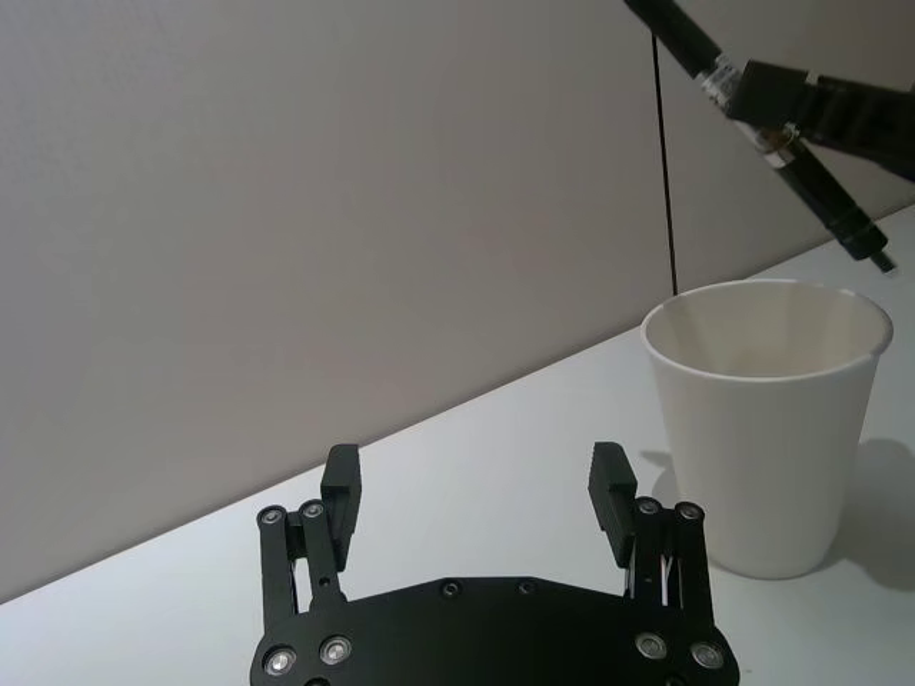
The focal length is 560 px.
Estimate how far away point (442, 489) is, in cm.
35.6
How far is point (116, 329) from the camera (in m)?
0.333
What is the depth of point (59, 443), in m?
0.340
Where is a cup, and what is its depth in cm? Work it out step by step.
Position in the image: (765, 415)
Opposite edges: (659, 394), (855, 450)
Span in the image = sqrt((855 - 659)**2 + (450 - 394)**2) = 204 px
Real span ~ 7.5 cm
Distance = focal length * real span / span in the image = 560 * 7.5 / 204 = 20.6 cm
